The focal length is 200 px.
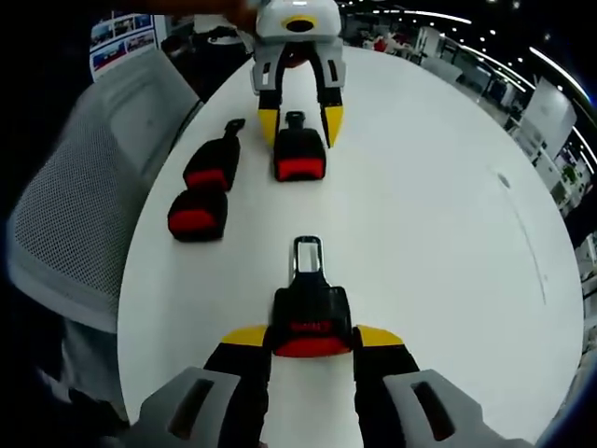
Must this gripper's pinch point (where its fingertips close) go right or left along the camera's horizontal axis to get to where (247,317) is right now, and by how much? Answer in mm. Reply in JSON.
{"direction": "left", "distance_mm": 47}

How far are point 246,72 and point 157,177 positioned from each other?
1.638ft

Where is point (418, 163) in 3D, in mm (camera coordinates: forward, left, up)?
(236, -162, 97)

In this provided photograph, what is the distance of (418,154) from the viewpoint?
249mm

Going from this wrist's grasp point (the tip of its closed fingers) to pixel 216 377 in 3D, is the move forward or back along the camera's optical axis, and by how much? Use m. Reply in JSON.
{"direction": "back", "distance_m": 0.073}

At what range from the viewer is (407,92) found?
417mm

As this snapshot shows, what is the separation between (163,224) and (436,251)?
285 millimetres

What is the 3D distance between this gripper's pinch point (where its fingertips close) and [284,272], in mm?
48

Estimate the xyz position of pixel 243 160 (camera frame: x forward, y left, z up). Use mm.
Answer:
(222, 73, 88)

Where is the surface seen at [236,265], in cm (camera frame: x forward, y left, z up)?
(15.7, 5.6, -2.7)

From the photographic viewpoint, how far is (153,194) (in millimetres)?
194

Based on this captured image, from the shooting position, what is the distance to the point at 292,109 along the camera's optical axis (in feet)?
0.96

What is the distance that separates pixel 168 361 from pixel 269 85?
0.912ft

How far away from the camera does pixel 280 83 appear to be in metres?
0.17

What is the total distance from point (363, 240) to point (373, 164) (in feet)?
0.36

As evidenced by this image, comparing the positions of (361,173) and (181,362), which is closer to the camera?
(181,362)

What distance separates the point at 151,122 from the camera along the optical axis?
223 millimetres

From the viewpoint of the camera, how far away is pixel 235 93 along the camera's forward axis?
0.35 meters

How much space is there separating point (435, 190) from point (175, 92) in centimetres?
48.1

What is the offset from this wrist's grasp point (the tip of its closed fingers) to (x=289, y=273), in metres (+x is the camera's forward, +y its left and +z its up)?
(0.031, 0.016, 0.030)

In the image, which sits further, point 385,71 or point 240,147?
point 385,71

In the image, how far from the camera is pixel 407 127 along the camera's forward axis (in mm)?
292

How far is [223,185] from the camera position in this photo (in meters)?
0.18

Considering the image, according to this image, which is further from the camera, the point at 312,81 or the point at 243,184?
the point at 312,81

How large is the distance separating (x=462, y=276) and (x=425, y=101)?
53.2cm

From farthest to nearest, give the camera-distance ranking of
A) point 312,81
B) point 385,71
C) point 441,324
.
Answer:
1. point 385,71
2. point 312,81
3. point 441,324

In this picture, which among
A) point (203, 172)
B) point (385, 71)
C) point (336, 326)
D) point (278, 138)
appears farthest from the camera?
point (385, 71)
